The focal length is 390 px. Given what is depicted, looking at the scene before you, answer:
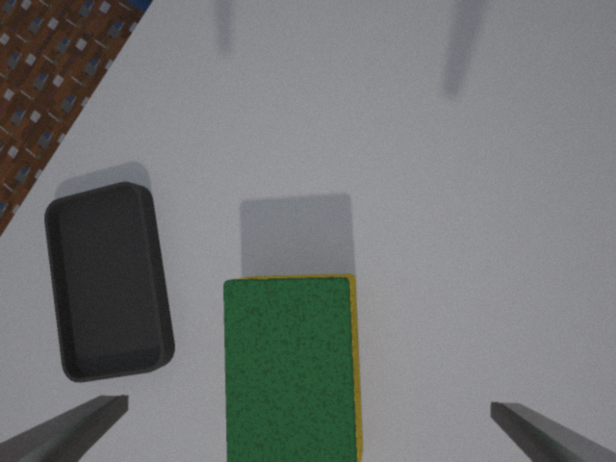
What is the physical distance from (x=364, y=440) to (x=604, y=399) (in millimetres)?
126

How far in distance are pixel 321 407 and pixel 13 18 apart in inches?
77.33

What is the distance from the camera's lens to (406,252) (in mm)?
223

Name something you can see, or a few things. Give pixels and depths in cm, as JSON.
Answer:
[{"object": "sponge", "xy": [293, 369], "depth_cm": 19.4}, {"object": "tray", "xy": [109, 283], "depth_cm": 26.0}]

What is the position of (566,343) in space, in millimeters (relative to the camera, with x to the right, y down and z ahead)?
(135, 59, 203)

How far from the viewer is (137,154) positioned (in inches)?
10.44

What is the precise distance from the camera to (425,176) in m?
0.224

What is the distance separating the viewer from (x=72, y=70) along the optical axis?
1.430 metres

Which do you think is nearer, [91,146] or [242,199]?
[242,199]

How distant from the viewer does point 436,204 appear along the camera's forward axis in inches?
8.72

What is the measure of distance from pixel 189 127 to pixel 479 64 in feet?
0.598

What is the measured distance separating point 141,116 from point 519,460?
1.006ft

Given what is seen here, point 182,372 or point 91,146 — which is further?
point 91,146

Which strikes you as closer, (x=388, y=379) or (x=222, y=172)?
(x=388, y=379)

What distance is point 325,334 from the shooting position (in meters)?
0.191

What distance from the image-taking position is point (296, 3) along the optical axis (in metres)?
0.247

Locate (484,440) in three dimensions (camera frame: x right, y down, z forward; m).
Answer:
(0.095, 0.113, 0.209)

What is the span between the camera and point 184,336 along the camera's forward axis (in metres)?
0.250
